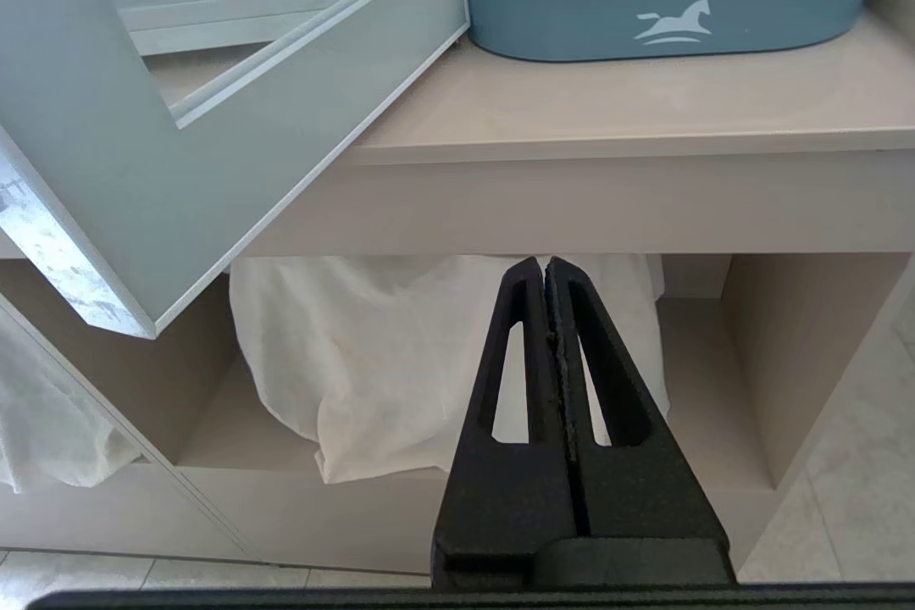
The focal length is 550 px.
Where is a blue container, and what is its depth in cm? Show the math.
Position in the image: (543, 30)
Edge pixels: (471, 30), (847, 30)
Span in pixels = 847 - 471 = 376 px
Physical span ≈ 29.9 cm
Depth = focal length * physical span / span in pixels = 550 * 29.9 / 376 = 43.7 cm
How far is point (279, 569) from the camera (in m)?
1.059
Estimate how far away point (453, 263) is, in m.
0.591
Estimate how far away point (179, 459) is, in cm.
78.8
